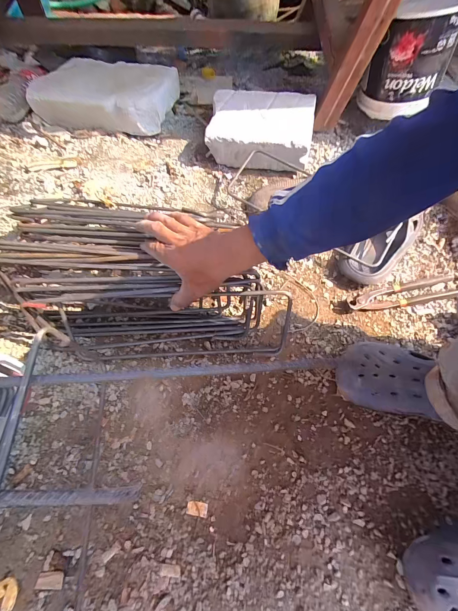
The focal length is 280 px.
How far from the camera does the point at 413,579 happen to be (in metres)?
0.320

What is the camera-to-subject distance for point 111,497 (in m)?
0.216

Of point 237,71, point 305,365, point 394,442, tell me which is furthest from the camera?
point 237,71

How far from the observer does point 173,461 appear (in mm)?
409

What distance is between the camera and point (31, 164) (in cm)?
64.5

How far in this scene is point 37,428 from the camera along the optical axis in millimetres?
425

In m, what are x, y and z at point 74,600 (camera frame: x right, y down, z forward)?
(-0.187, 0.357, 0.337)

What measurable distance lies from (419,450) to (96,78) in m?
1.028

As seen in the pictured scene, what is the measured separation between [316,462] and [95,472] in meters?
0.321

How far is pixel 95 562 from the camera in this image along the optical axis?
35.5cm

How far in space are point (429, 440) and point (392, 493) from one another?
3.95 inches

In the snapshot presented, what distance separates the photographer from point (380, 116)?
2.243ft

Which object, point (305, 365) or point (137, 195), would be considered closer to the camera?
point (305, 365)

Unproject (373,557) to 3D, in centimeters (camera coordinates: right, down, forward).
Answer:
(18.8, 32.6, 36.1)

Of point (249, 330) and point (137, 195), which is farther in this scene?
point (137, 195)

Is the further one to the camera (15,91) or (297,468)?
(15,91)

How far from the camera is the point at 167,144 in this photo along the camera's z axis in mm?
706

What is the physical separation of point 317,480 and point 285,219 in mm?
363

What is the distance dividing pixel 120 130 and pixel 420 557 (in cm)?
97.7

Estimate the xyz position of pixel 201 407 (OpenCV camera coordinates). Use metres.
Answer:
(-0.044, 0.164, 0.449)

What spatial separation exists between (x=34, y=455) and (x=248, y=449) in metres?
0.314

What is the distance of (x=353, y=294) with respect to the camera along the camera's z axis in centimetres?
54.1

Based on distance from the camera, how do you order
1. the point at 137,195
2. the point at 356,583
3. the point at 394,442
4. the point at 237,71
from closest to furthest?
the point at 356,583 < the point at 394,442 < the point at 137,195 < the point at 237,71
